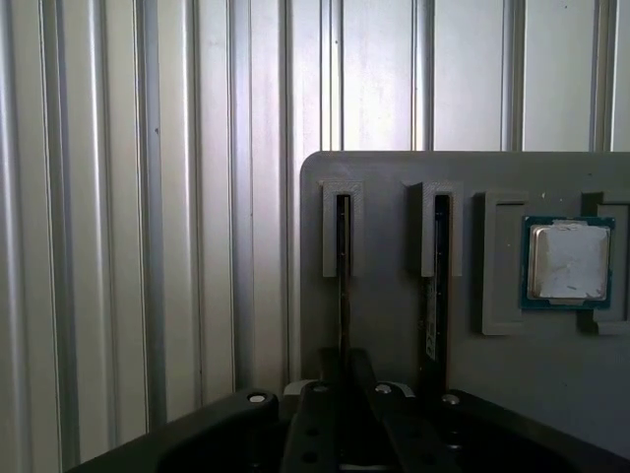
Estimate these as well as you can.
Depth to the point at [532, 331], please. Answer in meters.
Around 0.166 meters

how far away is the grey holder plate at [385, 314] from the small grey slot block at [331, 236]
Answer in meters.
Around 0.042 meters

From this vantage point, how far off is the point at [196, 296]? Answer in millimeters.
Around 171 millimeters

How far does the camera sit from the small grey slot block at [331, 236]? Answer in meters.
Around 0.156 meters

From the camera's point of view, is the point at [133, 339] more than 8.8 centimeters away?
Yes

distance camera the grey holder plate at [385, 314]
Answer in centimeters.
Around 16.6 centimeters

